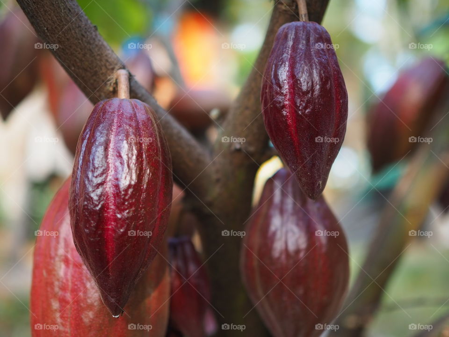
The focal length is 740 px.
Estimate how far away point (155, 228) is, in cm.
54.7
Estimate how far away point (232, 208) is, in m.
0.769
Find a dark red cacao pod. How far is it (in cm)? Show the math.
Pixel: (119, 195)
Opposite edges: (114, 315), (125, 100)
Size in pixels = √((125 - 114)² + (315 - 100)²) = 215 px
Actual size ≈ 15.8 cm
Depth = focal length · actual size / size in pixels = 740 · 15.8 / 215 = 54.4 cm
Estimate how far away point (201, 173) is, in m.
0.733
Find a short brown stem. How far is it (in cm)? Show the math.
Pixel: (123, 84)
Opposite edges: (122, 69), (124, 98)
Size in pixels = √((124 - 122)² + (98 - 69)²) = 29 px
Actual size ≈ 2.4 cm
Depth = focal length · actual size / size in pixels = 740 · 2.4 / 29 = 61.2 cm
